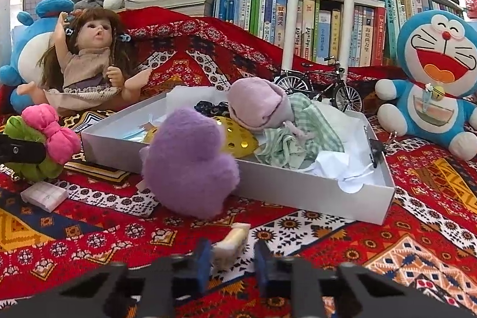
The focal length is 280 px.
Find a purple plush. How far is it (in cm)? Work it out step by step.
Pixel: (190, 165)
Edge pixels: (165, 206), (217, 122)
Size in the image = sqrt((217 - 165)**2 + (206 - 122)**2) = 99 px
Actual size ~ 7.2 cm
Distance from the camera = focal length * actual size / size in the image = 280 * 7.2 / 99 = 20.4 cm
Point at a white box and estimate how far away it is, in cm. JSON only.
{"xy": [311, 199], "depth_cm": 20.5}
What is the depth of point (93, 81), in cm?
39.8
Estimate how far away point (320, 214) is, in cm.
21.0
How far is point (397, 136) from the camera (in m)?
0.402
